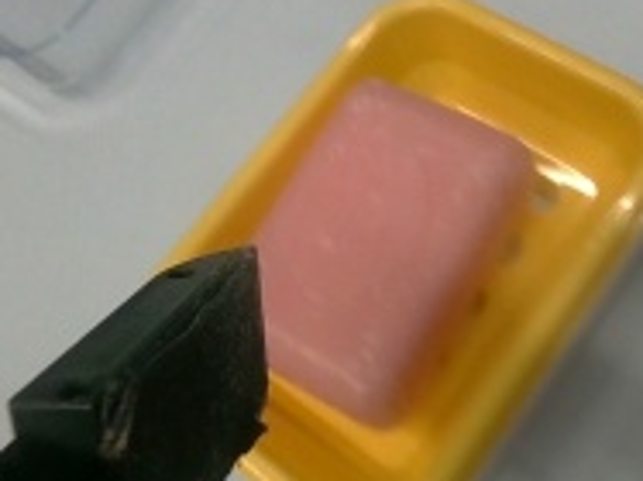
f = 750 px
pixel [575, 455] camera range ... 181 millimeters
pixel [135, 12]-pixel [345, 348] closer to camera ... pixel [345, 348]
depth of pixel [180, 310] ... 83 millimeters
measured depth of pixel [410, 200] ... 175 millimeters
